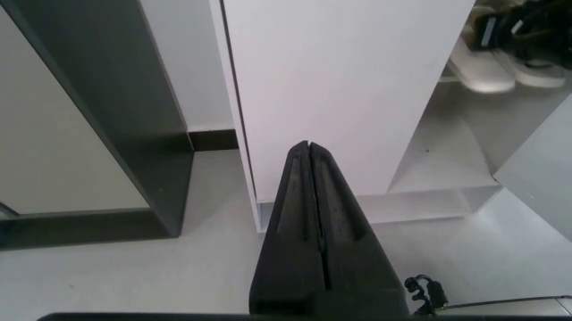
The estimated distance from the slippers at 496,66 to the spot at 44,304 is 92.7 cm.
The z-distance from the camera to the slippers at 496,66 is 38.4 cm.
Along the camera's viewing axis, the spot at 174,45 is 60.8 cm out.
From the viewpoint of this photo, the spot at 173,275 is 63.7 cm away.
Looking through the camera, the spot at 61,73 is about 33.4 cm away.
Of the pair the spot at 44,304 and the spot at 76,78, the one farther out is the spot at 44,304.
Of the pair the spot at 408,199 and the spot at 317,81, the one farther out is the spot at 408,199.
